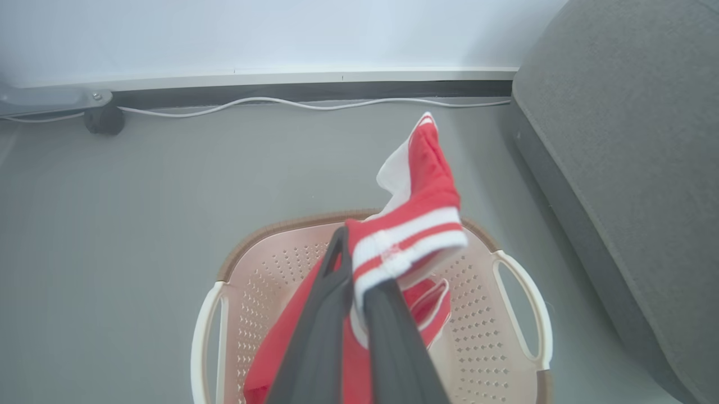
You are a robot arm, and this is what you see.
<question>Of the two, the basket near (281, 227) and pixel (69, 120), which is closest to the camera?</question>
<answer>the basket near (281, 227)</answer>
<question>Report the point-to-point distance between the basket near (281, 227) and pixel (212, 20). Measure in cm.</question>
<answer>42.5 cm</answer>
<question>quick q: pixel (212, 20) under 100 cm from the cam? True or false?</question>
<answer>true</answer>
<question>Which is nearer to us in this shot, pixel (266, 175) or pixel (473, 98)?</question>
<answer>pixel (266, 175)</answer>
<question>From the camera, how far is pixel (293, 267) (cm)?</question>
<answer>38.2 cm</answer>
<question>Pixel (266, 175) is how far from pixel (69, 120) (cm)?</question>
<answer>46.2 cm</answer>
